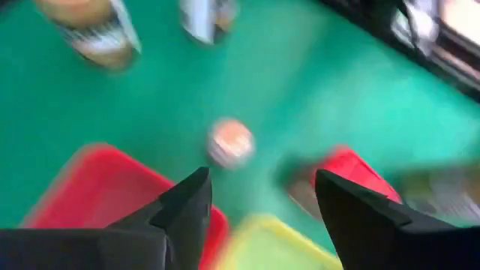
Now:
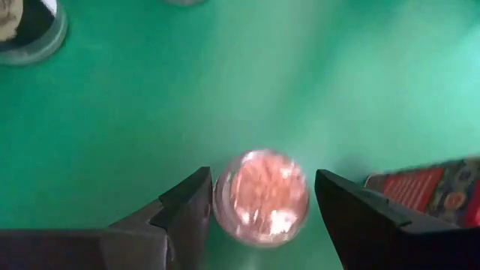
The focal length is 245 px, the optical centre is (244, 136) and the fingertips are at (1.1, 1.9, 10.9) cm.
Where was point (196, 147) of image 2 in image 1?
[202, 148]
